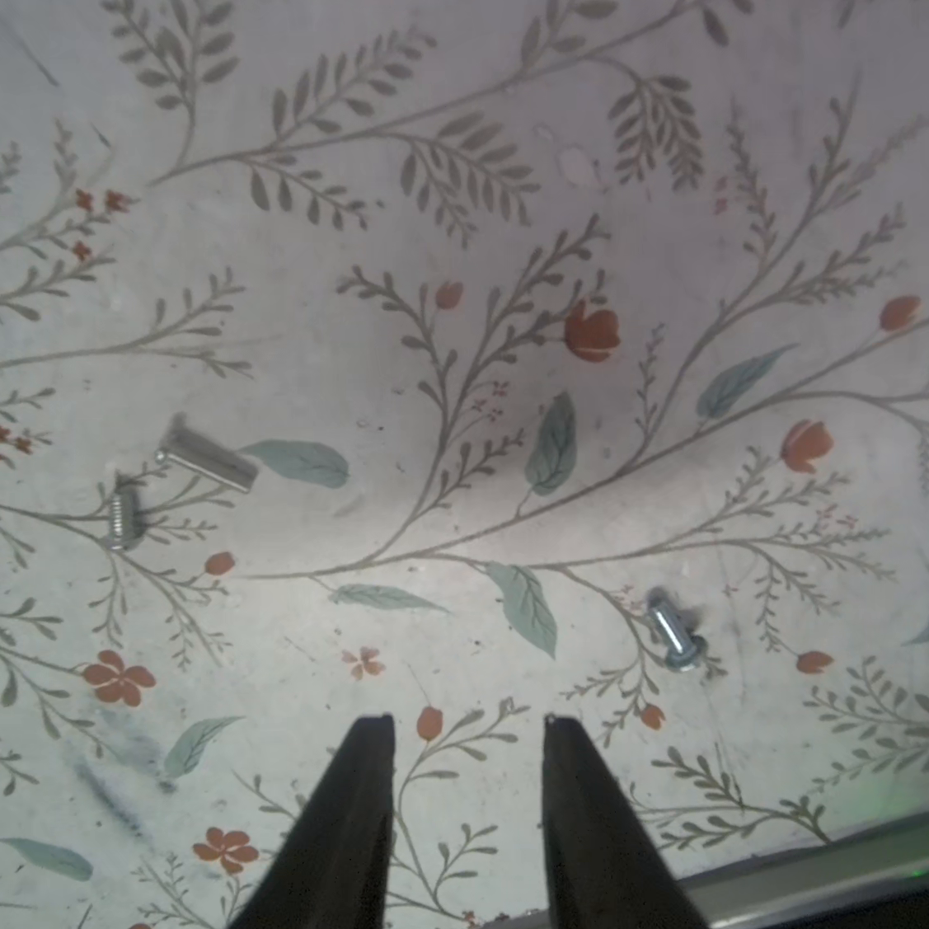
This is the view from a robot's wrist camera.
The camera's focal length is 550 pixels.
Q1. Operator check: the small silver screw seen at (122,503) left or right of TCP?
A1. Left.

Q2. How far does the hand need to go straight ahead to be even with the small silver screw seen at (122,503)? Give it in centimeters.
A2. ~5.0 cm.

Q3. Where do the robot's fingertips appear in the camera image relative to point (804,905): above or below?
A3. Above.

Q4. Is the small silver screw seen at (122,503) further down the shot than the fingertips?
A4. No.

